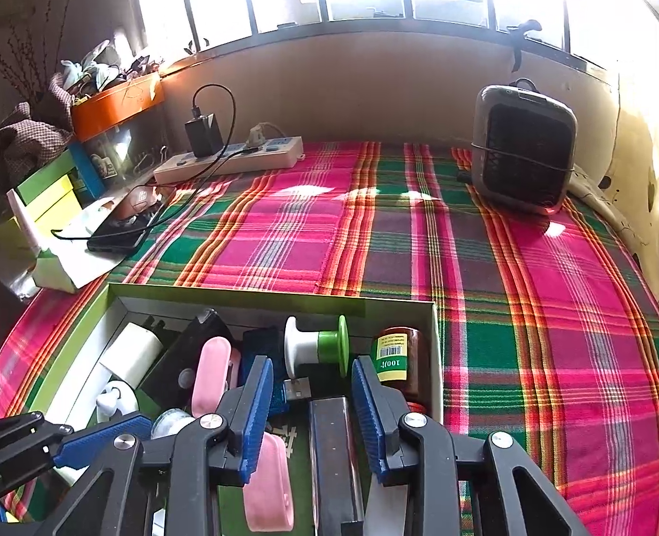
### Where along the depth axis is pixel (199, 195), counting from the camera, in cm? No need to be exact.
37 cm

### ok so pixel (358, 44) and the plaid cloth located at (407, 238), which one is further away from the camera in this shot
Pixel (358, 44)

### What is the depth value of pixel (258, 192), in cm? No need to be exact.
34 cm

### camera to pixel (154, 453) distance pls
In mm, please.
59 mm

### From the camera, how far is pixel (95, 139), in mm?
425 mm

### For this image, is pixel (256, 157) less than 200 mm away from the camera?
No

